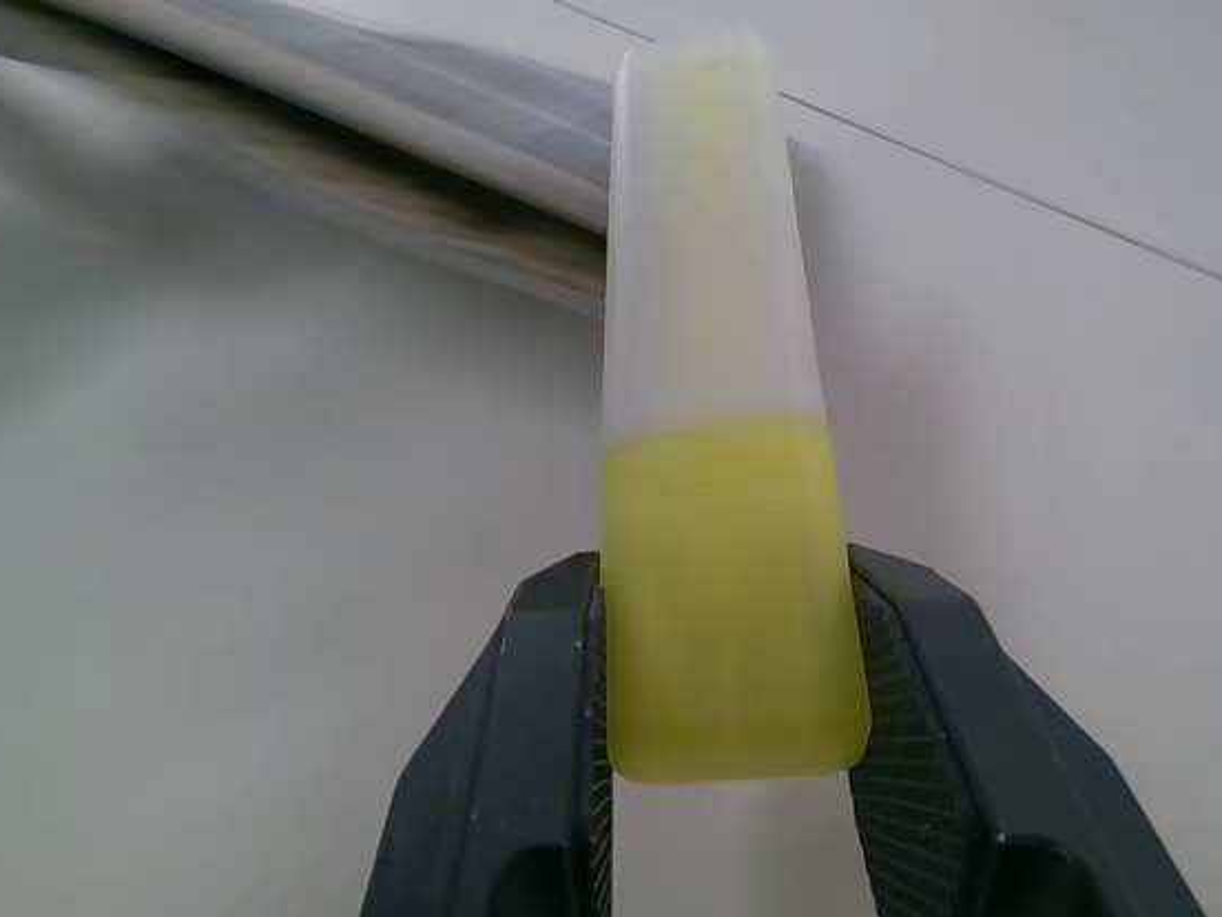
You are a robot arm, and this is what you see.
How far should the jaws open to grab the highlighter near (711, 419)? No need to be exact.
That'd be about 1 inch.
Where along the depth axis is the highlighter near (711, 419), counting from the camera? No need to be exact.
Somewhere near 4 inches.
